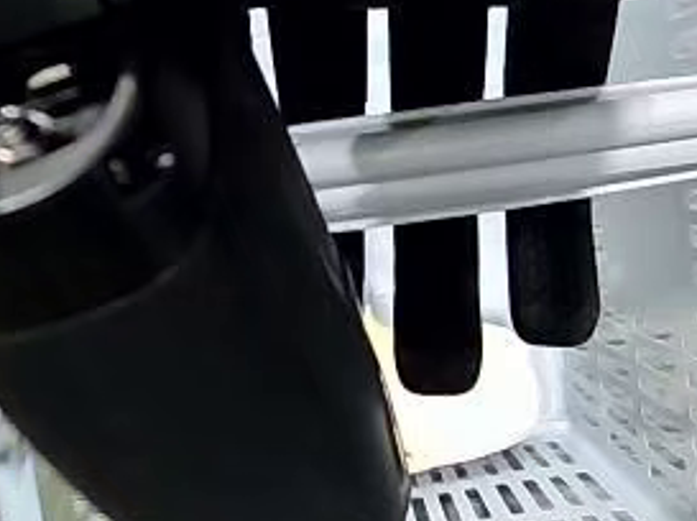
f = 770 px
Checking: how far is the spot at pixel (x=494, y=420) from my camera right now? Answer in a sentence. The distance from the camera to the spot at pixel (x=494, y=420) comes out to 446 mm.
From where this photo was taken, how far away is the spot at pixel (x=256, y=218)? Answer in a sentence. The z-distance from the camera to the spot at pixel (x=256, y=218) is 63 mm.
the depth at the spot at pixel (x=340, y=200)? Answer in a sentence. The scene depth at the spot at pixel (x=340, y=200) is 113 mm.
how far away is the spot at pixel (x=167, y=509) from the camera in this shot
Answer in a sentence. Along the camera's viewing axis, the spot at pixel (x=167, y=509) is 78 mm out.
